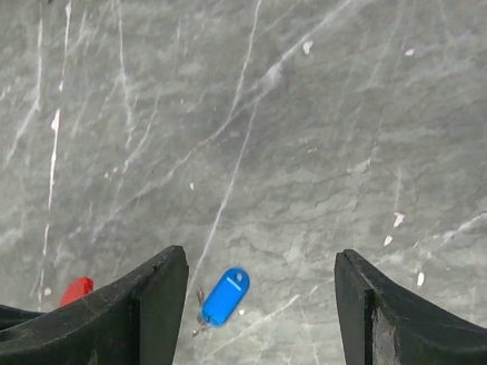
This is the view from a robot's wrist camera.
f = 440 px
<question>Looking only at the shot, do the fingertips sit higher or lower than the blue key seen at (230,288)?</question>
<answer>higher</answer>
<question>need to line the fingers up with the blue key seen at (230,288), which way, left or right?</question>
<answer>left</answer>
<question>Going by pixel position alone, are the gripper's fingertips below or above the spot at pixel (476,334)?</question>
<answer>above</answer>
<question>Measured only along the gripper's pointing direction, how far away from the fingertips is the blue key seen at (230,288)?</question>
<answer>7.4 centimeters</answer>
